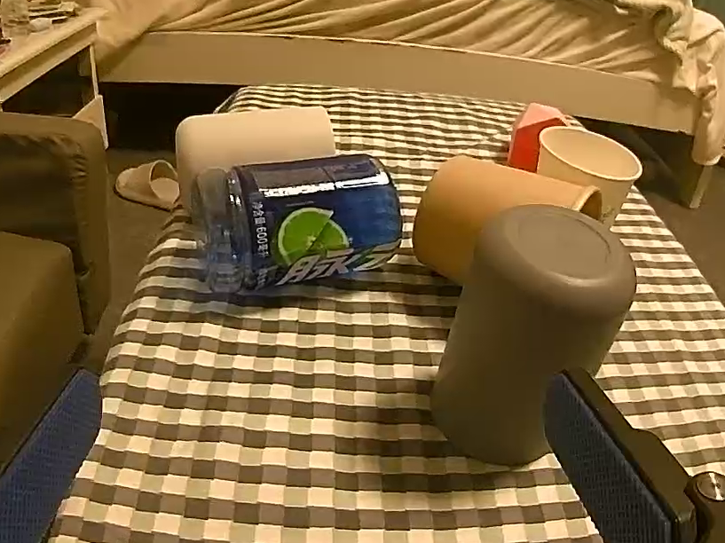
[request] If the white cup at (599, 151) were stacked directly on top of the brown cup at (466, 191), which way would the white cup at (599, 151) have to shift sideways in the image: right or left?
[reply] left
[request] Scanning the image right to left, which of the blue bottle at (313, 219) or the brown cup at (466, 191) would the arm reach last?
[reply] the blue bottle
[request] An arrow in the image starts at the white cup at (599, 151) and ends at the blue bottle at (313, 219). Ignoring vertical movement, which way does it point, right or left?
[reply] left
